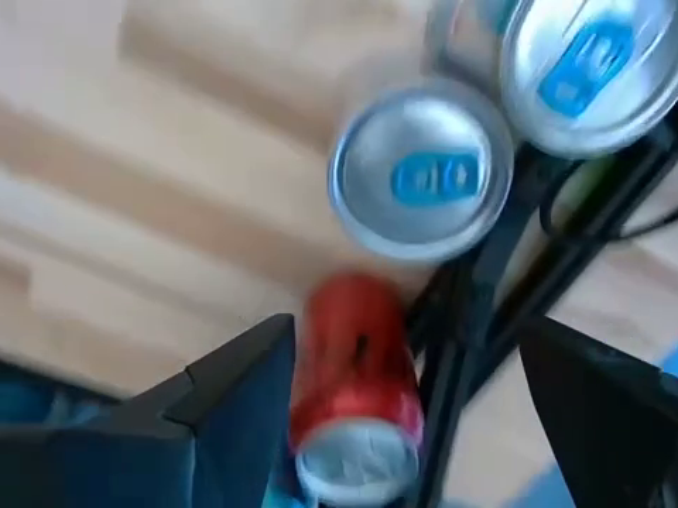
How far back from the lens is the red can at <359, 381>?
A. 79.7 centimeters B. 40.7 centimeters C. 20.8 centimeters D. 155.8 centimeters
C. 20.8 centimeters

distance from camera to point <89, 370>?
A. 9.8 centimeters B. 34.5 centimeters C. 18.4 centimeters
B. 34.5 centimeters

how about point <0, 170>, is it farther than 60 centimeters from the camera
A. No B. Yes
A. No

Distance from camera: which is greater, point <211, 453> or point <432, 467>?
A. point <211, 453> B. point <432, 467>
B. point <432, 467>

